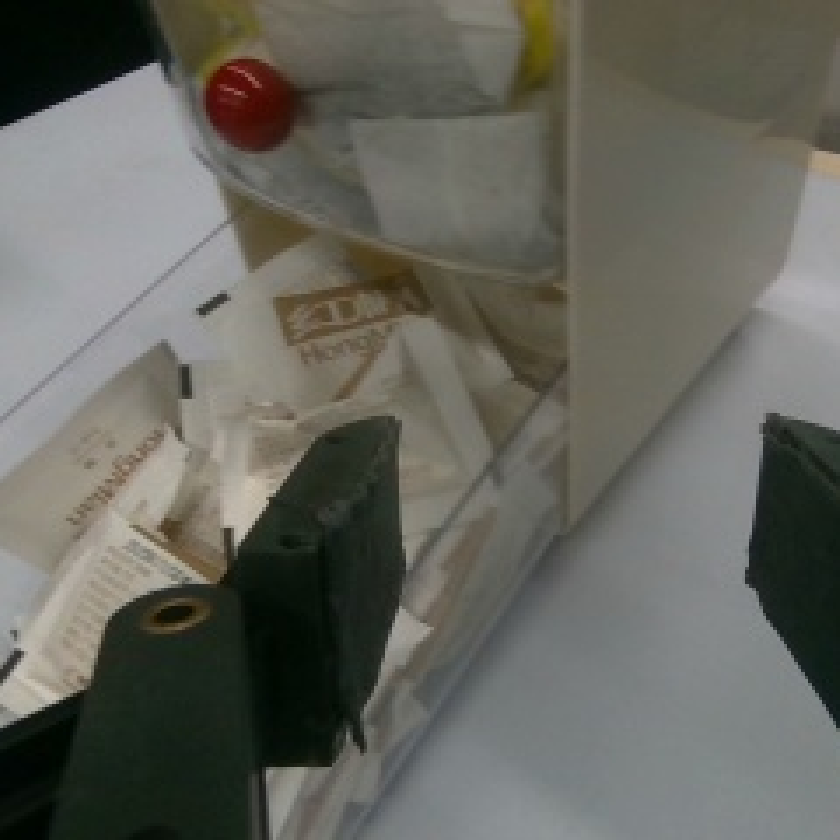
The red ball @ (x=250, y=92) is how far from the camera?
Roughly 5.6 inches.

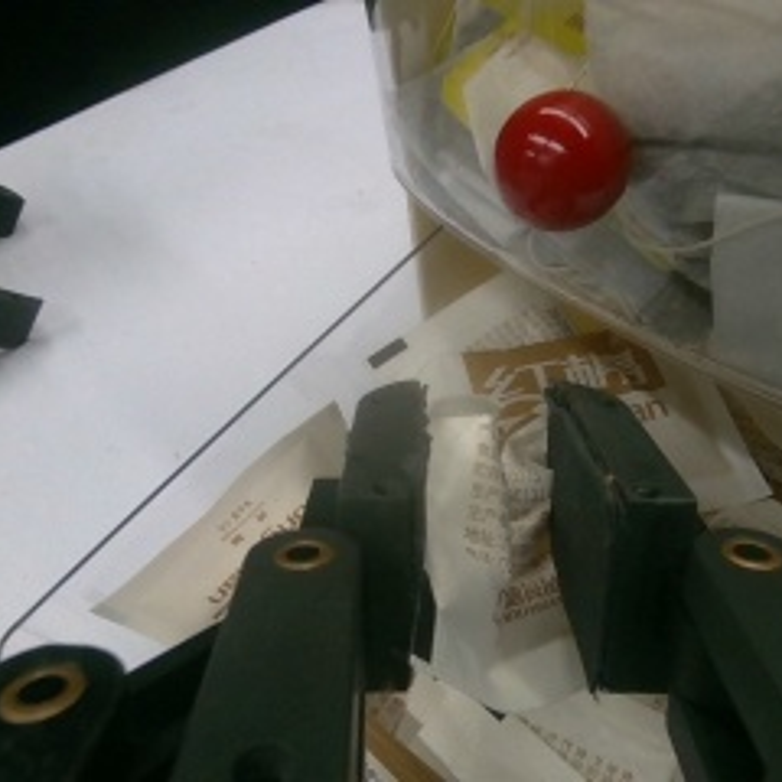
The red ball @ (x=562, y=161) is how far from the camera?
Roughly 3.4 inches.

